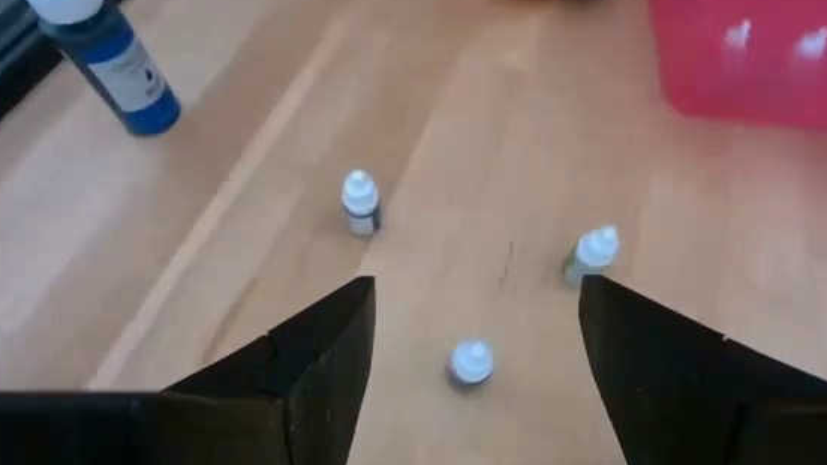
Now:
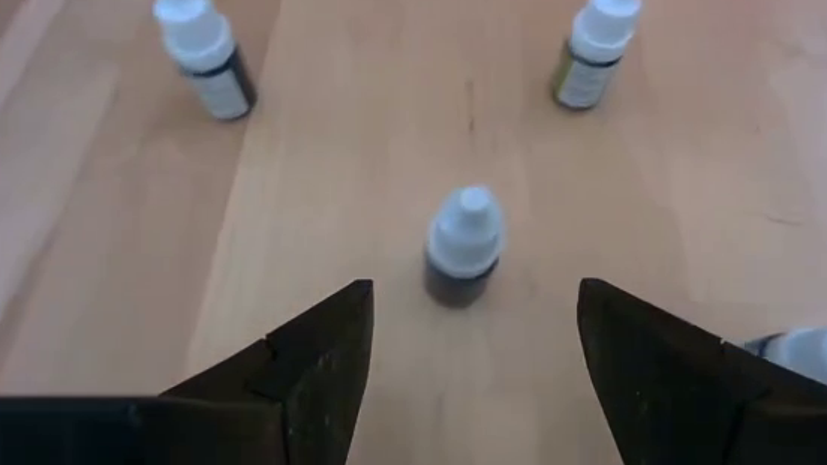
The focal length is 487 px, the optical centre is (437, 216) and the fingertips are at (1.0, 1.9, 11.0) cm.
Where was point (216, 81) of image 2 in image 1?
[362, 220]
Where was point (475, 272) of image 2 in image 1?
[474, 380]
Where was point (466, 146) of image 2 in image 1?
[494, 294]
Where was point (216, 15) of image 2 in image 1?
[374, 191]
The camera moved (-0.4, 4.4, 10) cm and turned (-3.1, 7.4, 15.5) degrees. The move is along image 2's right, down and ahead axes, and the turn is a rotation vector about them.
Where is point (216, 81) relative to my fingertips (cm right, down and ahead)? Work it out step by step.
Same point in image 1: (362, 220)
Lens distortion: small
Corrected for the turn = (362, 220) rotated by (3.1, -7.4, -15.5) degrees = (297, 223)
Shift in y = 223 − 81 = 142 px
Pixels from centre = 223 − 216 = 7 px
Depth = (focal length × move down − pixels from centre × move ahead) / shift = (487 × 4.4 − 7 × 10) / 142 = (2142.8 − 70) / 142 = 2072.8 / 142 = 14.6 cm
Right of the camera = (x − centre x) × depth / focal length = (216 − 437) × 14.6 / 487 = -6.6 cm
Down from the camera = (y − centre y) × depth / focal length = (81 − 216) × 14.6 / 487 = -4.0 cm
From the fingertips = (right, down, depth) − fingertips = (-6.6, -4.0, 14.6) − (1.0, 1.9, 11.0) = (-7.6, -5.9, 3.6) cm
If I closed now, would that point be between the fingertips? no
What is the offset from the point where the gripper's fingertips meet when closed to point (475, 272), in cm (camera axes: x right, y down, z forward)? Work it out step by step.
Same point in image 1: (474, 380)
Lens distortion: small
Corrected for the turn = (474, 380) rotated by (3.1, -7.4, -15.5) degrees = (450, 343)
Shift in y = 343 − 272 = 71 px
Pixels from centre = 343 − 216 = 127 px
Depth = (focal length × move down − pixels from centre × move ahead) / shift = (487 × 4.4 − 127 × 10) / 71 = (2142.8 − 1270) / 71 = 872.8 / 71 = 12.3 cm
Right of the camera = (x − centre x) × depth / focal length = (475 − 437) × 12.3 / 487 = 1.0 cm
Down from the camera = (y − centre y) × depth / focal length = (272 − 216) × 12.3 / 487 = 1.4 cm
From the fingertips = (right, down, depth) − fingertips = (1.0, 1.4, 12.3) − (1.0, 1.9, 11.0) = (0.0, -0.5, 1.3) cm
If I closed now, would that point be between the fingertips? maybe
